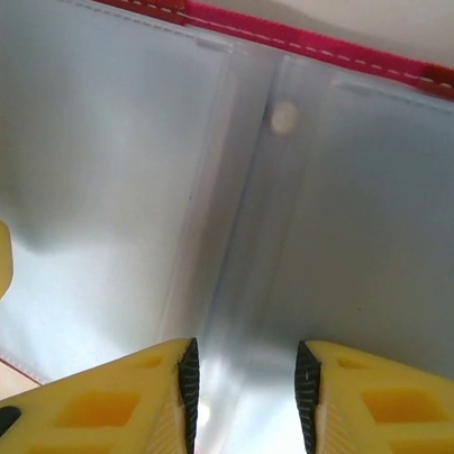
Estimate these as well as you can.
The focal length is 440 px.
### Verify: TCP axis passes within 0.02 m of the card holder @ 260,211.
no

